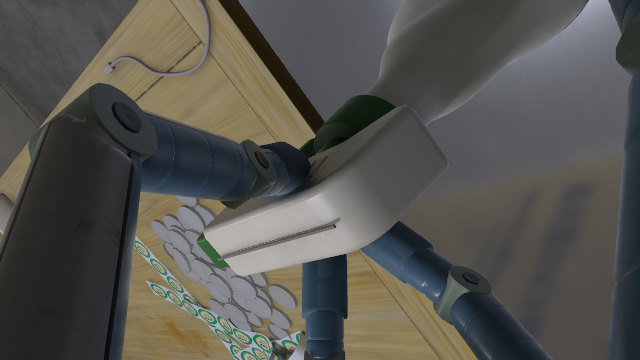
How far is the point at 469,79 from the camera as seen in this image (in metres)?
0.213

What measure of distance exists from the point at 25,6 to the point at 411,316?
2.265 metres

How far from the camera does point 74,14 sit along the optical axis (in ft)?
6.843

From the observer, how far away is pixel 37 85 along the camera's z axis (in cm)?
265.8

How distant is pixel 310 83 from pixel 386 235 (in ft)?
1.173

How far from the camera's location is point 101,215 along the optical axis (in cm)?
6.4

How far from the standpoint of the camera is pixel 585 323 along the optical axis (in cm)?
49.6

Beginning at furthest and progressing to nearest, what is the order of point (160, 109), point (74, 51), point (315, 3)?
1. point (74, 51)
2. point (160, 109)
3. point (315, 3)

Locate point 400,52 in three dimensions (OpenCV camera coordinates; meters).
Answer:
(0.033, -0.051, 0.214)

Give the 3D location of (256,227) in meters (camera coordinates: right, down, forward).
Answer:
(-0.020, 0.015, 0.171)

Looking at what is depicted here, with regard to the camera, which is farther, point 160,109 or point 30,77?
point 30,77

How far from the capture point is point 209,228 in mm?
191

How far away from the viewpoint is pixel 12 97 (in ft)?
9.054

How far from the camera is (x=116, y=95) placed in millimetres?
85

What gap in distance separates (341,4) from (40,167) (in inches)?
15.33

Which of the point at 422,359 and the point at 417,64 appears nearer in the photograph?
the point at 417,64

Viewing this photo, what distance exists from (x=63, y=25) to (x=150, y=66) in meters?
1.785

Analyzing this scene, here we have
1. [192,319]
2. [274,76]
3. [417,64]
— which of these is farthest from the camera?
[192,319]

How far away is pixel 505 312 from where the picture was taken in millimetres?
138

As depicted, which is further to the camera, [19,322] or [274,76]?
[274,76]

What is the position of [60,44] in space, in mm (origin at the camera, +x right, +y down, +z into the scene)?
(-1120, -585, 2287)

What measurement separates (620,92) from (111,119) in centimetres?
35.9

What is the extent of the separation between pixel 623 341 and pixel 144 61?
0.703 m
